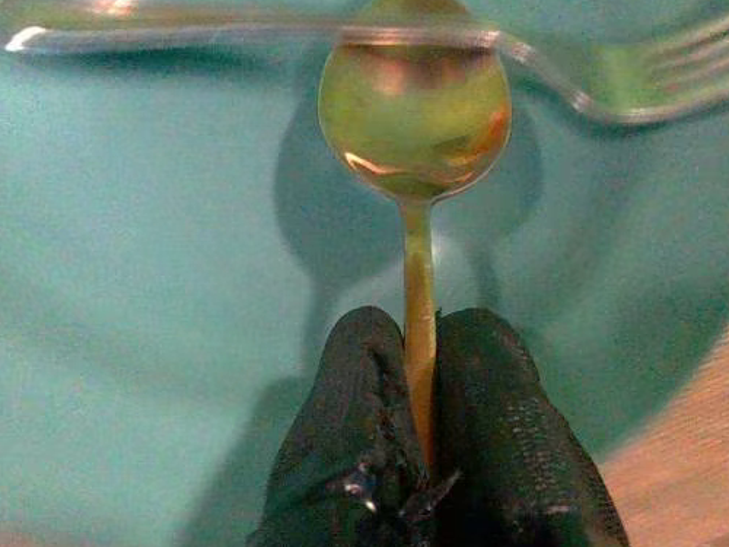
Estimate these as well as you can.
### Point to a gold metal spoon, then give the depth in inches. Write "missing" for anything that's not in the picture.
(414, 111), 4.7 in

